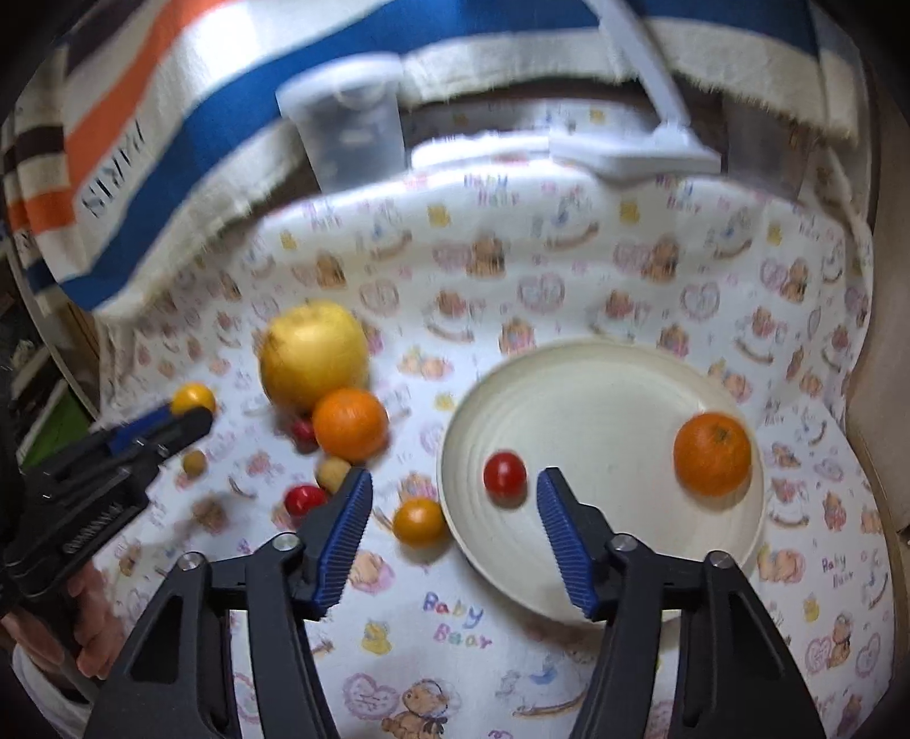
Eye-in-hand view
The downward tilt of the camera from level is 40 degrees.
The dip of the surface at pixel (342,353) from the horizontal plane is 69 degrees.
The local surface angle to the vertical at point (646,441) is 87 degrees.
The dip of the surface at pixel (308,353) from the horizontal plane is 52 degrees.
